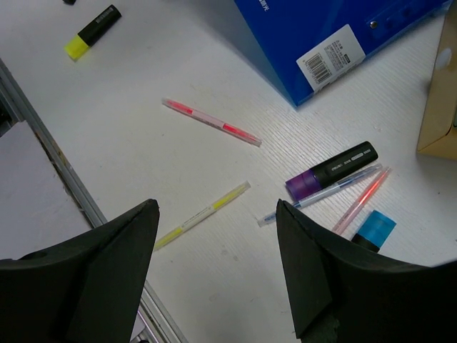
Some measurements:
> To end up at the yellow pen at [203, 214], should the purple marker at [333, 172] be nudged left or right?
Left.
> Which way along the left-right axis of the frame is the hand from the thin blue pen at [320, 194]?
Left.
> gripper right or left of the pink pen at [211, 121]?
Right.
